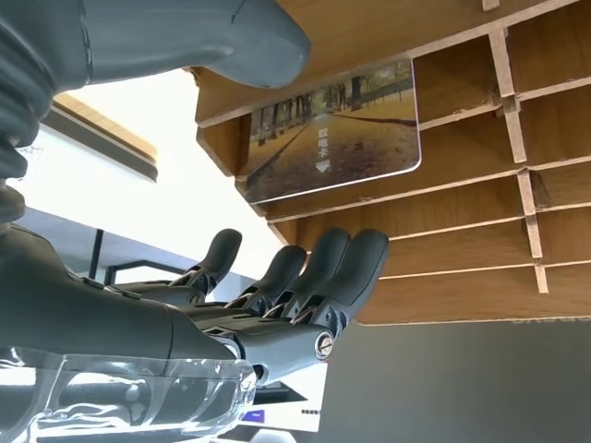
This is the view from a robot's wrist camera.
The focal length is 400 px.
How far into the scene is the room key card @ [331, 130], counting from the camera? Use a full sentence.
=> The room key card @ [331, 130] lies at roughly 122 mm from the camera.
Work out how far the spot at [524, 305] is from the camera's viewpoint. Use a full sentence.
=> From the lens, the spot at [524, 305] is about 188 mm away.
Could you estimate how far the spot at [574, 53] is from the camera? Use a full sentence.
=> From the lens, the spot at [574, 53] is about 113 mm away.
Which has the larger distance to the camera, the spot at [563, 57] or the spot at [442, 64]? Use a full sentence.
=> Between the spot at [563, 57] and the spot at [442, 64], the more distant from the lens is the spot at [442, 64].
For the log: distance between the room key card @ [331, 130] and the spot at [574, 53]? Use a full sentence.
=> The segment joining the room key card @ [331, 130] and the spot at [574, 53] has a length of 72 mm.
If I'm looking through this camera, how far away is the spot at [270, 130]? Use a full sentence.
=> The z-distance from the camera to the spot at [270, 130] is 135 mm.
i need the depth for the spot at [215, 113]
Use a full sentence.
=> In camera coordinates, the spot at [215, 113] has a depth of 147 mm.
